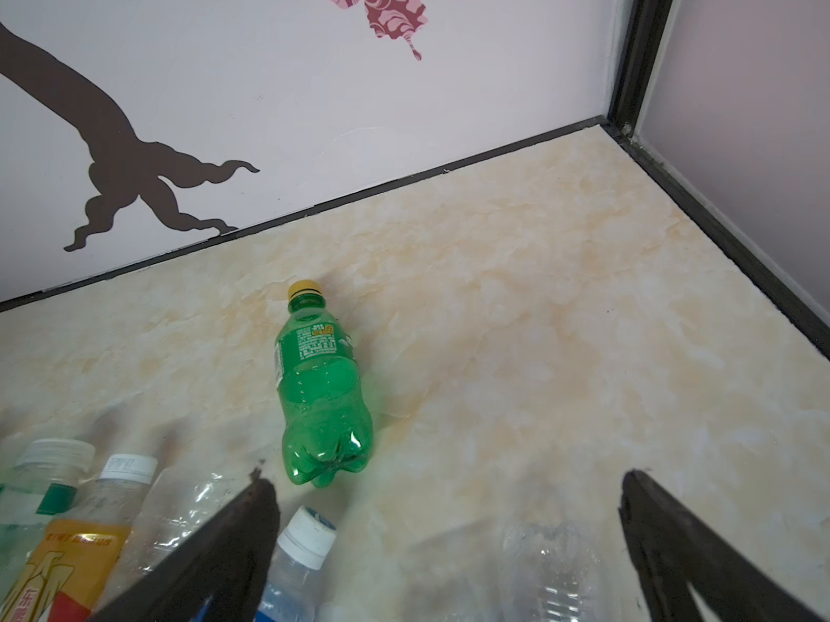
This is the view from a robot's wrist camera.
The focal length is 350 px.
Of the two objects the orange-labelled bottle located at x=67, y=565 and the green bottle located at x=321, y=384, the closer one to the fingertips is the green bottle.
Horizontal side of the white-capped bottle located at x=308, y=537 where the fingertips appear: right
The vertical direction in the picture that takes the green bottle located at x=321, y=384 to the white-capped bottle located at x=308, y=537 is down.
